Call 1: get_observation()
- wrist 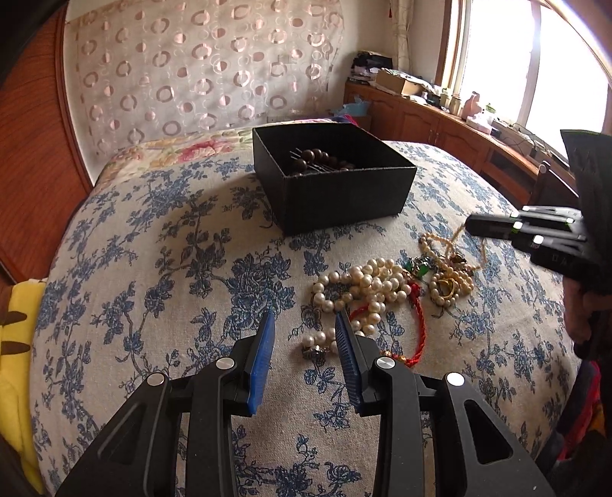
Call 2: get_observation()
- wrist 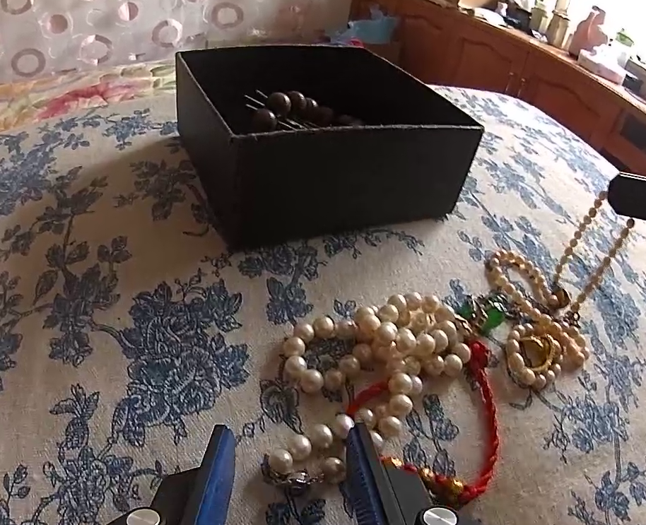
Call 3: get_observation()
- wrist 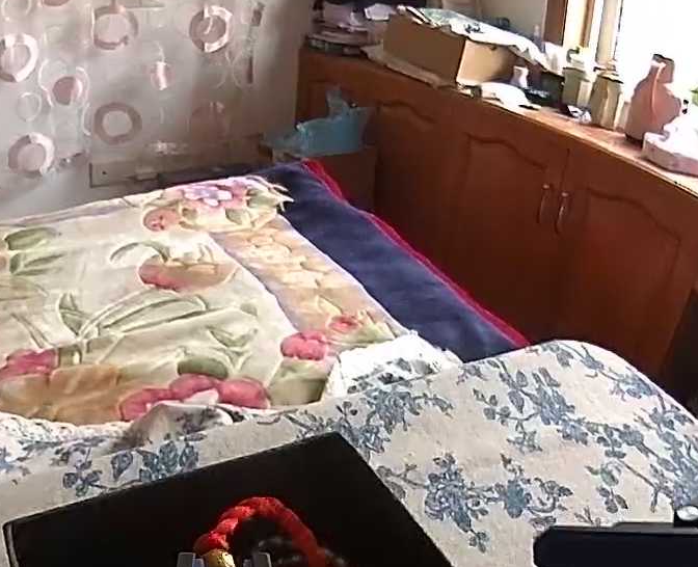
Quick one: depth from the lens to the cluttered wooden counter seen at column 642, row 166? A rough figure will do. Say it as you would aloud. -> one hundred twenty-seven centimetres
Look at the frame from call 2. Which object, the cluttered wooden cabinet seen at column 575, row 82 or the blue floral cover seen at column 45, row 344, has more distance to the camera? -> the cluttered wooden cabinet
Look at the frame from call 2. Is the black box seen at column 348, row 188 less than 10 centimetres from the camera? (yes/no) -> no
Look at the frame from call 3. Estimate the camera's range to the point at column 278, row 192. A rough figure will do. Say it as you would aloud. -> one hundred forty centimetres
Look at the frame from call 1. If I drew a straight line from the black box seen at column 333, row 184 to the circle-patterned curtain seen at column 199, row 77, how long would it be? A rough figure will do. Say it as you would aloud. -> one hundred ninety-seven centimetres
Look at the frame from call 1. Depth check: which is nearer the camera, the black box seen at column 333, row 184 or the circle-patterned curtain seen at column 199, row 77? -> the black box
